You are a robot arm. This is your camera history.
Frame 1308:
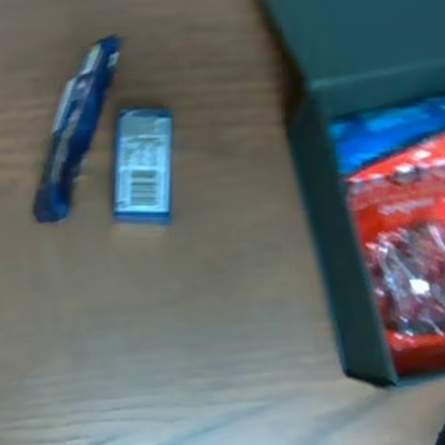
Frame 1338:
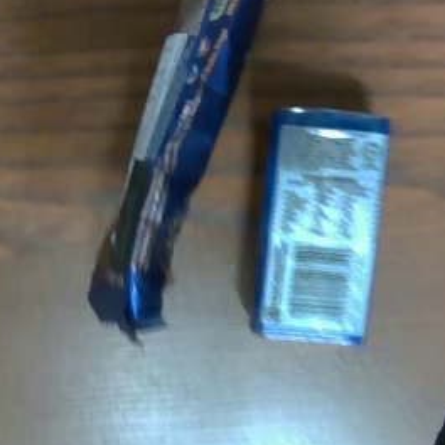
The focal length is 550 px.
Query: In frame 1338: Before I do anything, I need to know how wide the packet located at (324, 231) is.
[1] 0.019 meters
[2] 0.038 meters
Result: 2
